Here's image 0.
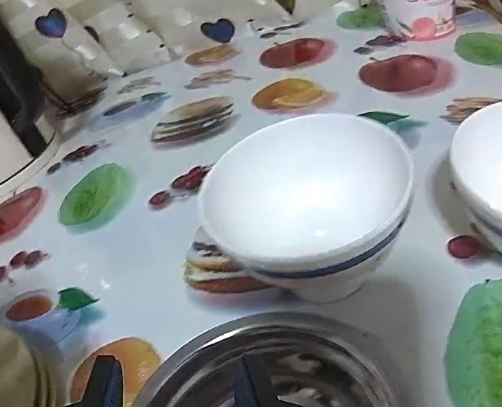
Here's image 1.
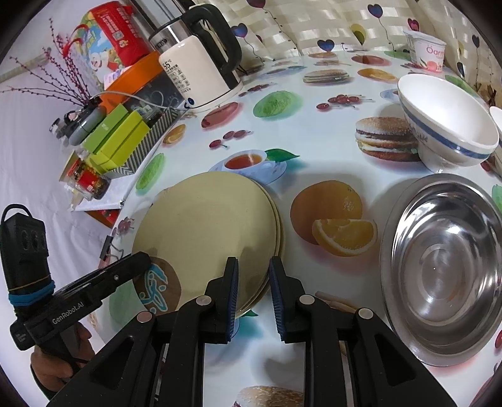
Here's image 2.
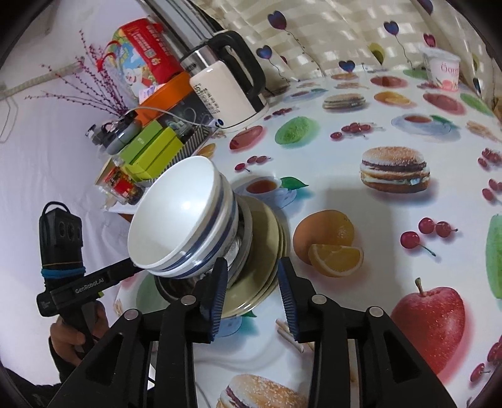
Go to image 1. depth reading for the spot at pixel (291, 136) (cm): 23.1
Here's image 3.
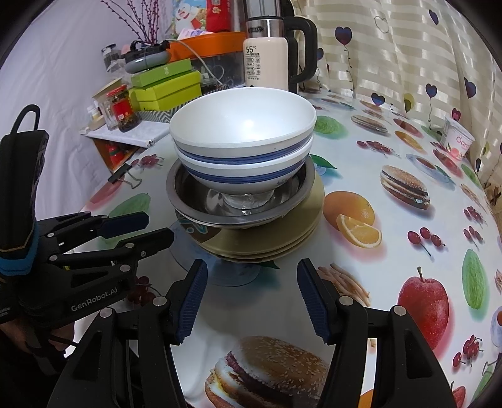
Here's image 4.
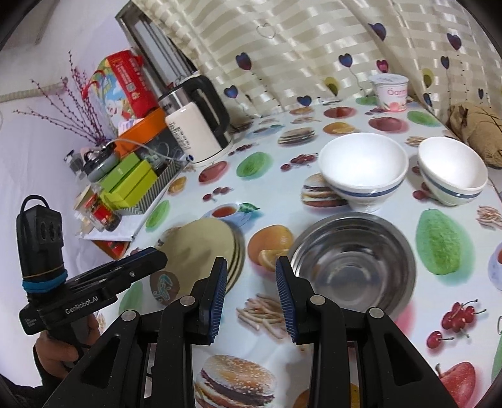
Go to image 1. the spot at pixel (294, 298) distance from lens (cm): 7.6
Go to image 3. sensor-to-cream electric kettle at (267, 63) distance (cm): 34.4
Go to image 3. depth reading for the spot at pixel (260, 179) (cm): 11.9
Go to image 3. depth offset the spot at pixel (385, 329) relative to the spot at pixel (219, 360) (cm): -5.9
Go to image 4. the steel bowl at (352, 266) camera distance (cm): 18.0
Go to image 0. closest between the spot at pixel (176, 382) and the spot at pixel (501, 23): spot at pixel (176, 382)
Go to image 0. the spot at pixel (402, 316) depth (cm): 23.0
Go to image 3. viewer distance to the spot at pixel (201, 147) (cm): 10.1
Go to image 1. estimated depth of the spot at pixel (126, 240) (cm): 26.6
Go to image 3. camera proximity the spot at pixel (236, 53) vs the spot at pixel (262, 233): spot at pixel (262, 233)
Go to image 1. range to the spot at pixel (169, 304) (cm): 13.7
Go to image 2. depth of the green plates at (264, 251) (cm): 17.6
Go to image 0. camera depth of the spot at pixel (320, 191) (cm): 26.6
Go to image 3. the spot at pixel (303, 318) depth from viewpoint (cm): 13.4
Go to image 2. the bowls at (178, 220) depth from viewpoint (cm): 18.5
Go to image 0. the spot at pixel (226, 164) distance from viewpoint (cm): 25.7
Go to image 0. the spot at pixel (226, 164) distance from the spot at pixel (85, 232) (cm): 18.8
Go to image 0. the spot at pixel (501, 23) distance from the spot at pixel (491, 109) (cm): 31.7
